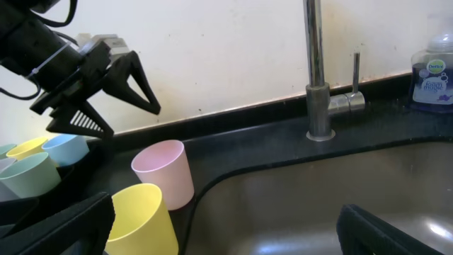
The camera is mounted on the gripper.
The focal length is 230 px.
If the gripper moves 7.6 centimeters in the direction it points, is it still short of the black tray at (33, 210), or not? Yes
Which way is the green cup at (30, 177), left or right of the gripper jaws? Left
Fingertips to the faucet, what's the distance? 33.1 centimeters
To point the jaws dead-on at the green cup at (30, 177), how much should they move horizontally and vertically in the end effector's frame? 32.9 centimeters left / 17.5 centimeters down
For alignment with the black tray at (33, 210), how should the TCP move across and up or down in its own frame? 30.0 centimeters left / 20.1 centimeters down
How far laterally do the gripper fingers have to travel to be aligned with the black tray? 30.0 centimeters left
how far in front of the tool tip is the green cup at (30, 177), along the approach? 22.4 centimeters
